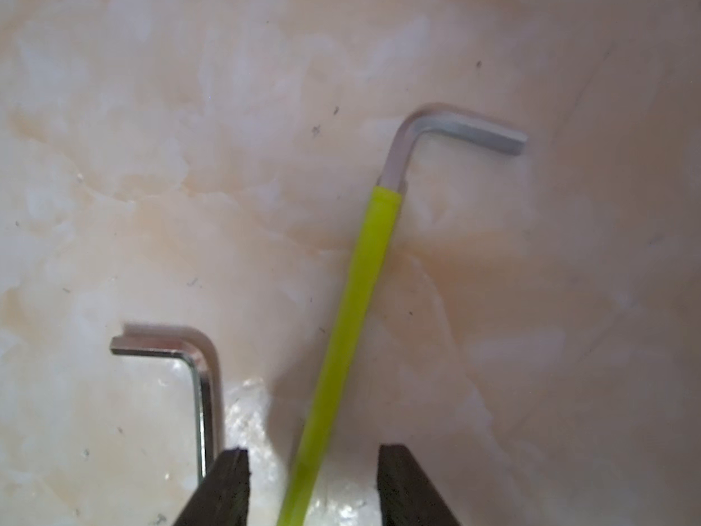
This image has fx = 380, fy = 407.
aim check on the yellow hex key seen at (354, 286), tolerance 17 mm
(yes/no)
no
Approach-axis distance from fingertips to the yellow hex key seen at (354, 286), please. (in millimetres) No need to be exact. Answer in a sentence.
Along where the gripper points, the separation between its tips and the yellow hex key seen at (354, 286) is 26 mm.
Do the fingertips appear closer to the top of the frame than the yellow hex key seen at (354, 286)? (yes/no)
No.
